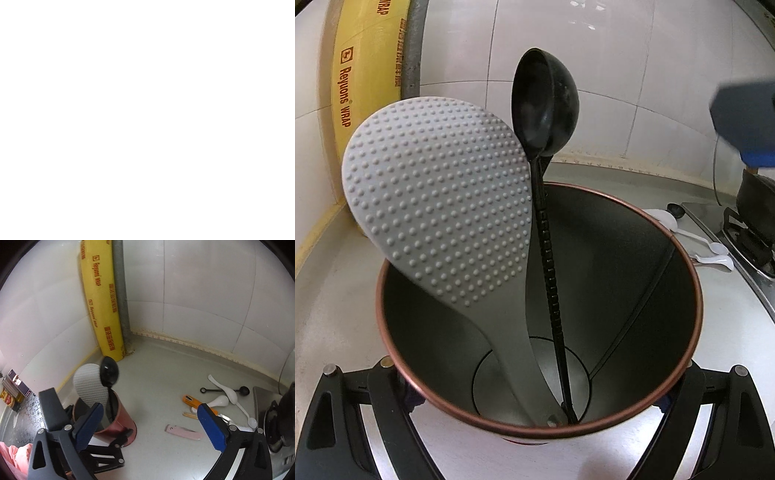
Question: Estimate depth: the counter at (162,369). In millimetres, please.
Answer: 395 millimeters

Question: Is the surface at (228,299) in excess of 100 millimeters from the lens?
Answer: yes

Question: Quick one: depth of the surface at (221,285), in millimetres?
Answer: 220 millimeters

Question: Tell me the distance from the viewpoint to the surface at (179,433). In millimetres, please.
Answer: 243 millimeters

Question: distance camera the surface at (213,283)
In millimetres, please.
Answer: 229 millimeters

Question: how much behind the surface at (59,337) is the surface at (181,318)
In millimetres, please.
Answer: 126 millimeters

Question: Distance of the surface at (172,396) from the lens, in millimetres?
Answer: 323 millimeters

